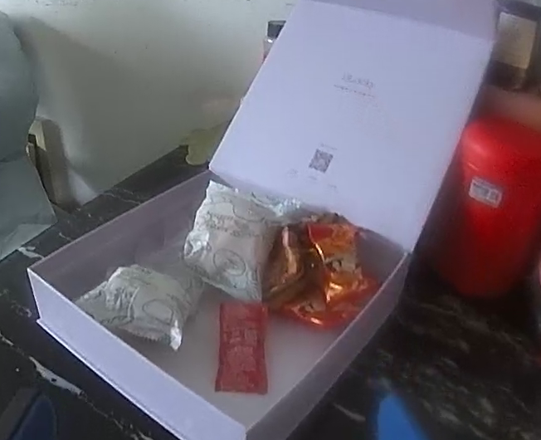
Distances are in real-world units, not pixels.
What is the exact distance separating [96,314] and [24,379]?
8.2 centimetres

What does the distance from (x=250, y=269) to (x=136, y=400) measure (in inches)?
5.41

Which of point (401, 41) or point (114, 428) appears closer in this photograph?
point (114, 428)

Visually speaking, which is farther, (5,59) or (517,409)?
(5,59)

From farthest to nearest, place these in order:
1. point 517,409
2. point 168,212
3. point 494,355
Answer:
point 168,212 > point 494,355 > point 517,409

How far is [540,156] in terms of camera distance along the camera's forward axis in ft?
1.28

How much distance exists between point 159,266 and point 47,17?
0.69 metres

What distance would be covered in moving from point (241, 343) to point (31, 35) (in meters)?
0.85

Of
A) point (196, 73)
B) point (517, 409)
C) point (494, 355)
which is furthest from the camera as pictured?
point (196, 73)

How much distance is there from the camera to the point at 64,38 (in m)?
0.88

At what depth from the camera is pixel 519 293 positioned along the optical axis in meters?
0.46

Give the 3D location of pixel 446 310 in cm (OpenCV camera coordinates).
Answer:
(16.4, 8.1, 44.8)

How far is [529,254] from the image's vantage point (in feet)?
1.44

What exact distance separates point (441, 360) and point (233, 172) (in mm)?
266

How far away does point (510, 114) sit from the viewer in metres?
0.46

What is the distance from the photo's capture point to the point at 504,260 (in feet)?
1.42

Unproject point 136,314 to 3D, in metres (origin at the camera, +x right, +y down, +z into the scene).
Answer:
(-0.094, 0.066, 0.346)

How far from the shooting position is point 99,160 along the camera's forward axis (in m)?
0.99

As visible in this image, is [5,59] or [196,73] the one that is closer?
[196,73]

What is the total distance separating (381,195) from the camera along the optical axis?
440 mm

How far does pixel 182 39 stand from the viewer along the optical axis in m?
0.76

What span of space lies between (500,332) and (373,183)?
0.18 metres

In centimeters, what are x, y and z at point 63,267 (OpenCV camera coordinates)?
(-17.0, 3.8, 39.6)
